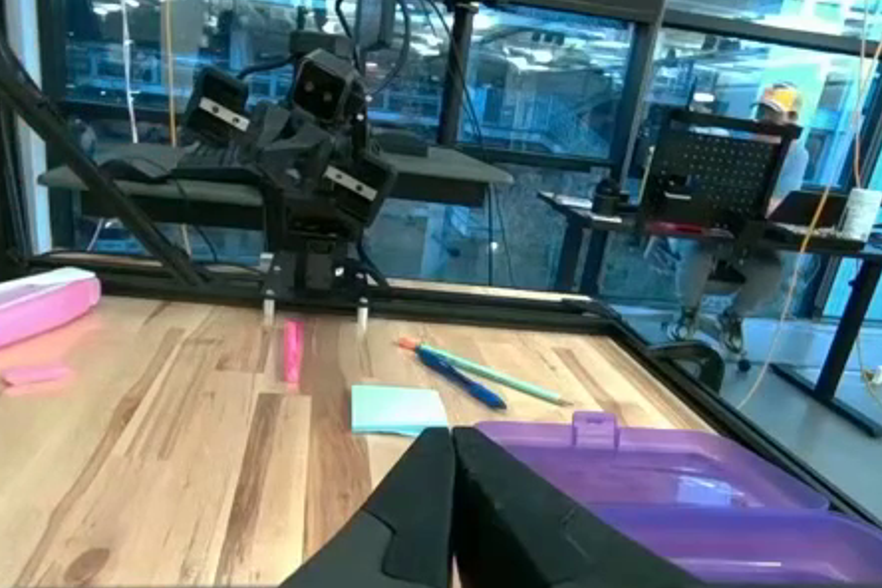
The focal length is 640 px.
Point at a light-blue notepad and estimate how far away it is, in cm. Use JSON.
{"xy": [394, 410], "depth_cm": 52.5}
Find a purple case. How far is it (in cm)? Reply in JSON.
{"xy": [636, 467], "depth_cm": 49.3}
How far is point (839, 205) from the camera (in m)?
2.66
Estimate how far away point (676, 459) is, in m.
0.51
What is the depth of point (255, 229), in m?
1.09
